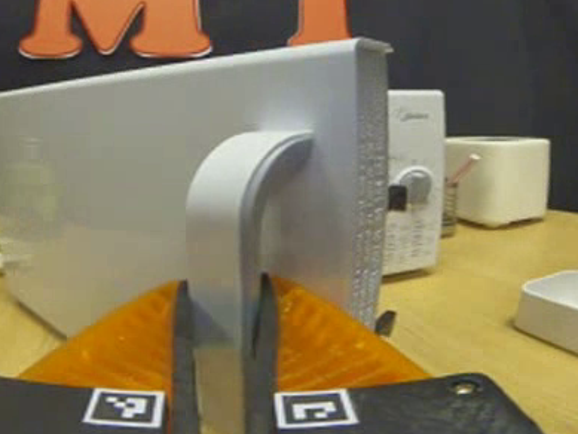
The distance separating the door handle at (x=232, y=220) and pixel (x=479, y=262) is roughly 18.3 inches.
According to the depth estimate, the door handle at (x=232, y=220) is 4.6 inches from the camera.
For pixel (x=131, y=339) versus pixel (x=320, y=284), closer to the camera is pixel (x=131, y=339).
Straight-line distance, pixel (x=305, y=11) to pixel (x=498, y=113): 17.4 inches.
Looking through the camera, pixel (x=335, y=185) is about 5.4 inches away.
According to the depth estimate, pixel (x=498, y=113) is 33.7 inches from the camera.
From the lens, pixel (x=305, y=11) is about 31.6 inches away.
